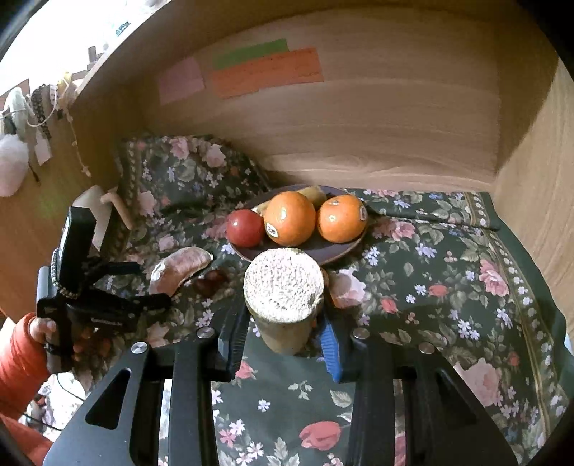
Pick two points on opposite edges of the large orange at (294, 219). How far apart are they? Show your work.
True size ≈ 6.0 cm
Edges: (263, 219), (315, 219)
Size in the image = 315 - 263 = 52 px
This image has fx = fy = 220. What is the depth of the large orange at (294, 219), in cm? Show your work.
Depth = focal length × true size / size in the image = 220 × 6.0 / 52 = 25.4 cm
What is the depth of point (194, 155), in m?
0.352
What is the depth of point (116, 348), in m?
0.183
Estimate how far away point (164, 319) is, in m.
0.215
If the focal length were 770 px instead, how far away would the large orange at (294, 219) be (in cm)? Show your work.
Depth = focal length × true size / size in the image = 770 × 6.0 / 52 = 88.8 cm
